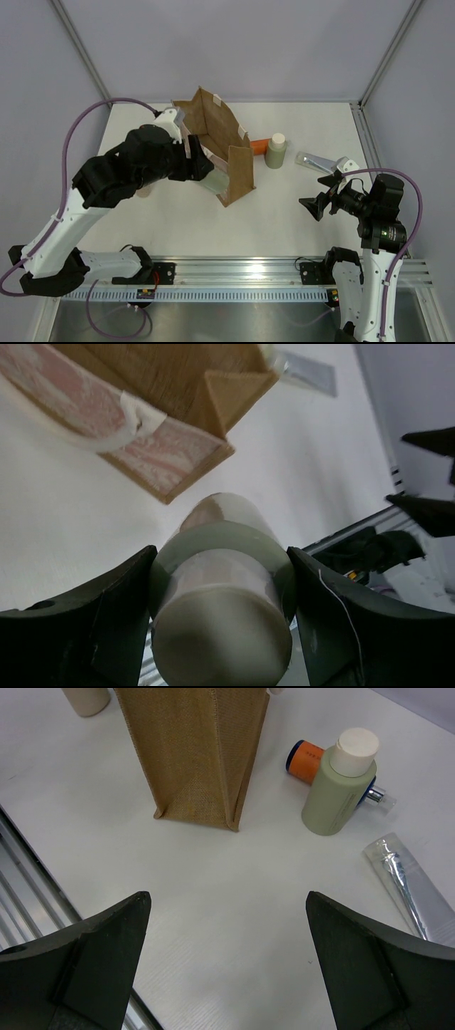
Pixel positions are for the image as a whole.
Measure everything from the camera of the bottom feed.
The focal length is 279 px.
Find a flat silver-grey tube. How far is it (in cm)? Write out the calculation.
Pixel: (416, 894)
Endpoints: (397, 906), (431, 881)
Size in the image = sqrt((431 - 397)^2 + (906 - 881)^2) = 42 px
Actual size: about 5.5 cm
Distance = focal length * actual size / size in the image = 279 * 5.5 / 42 = 36.5 cm
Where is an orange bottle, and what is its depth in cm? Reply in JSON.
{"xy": [304, 759], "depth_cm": 44.1}
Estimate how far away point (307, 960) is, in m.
0.36
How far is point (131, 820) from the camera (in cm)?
45.8
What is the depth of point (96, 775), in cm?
49.9
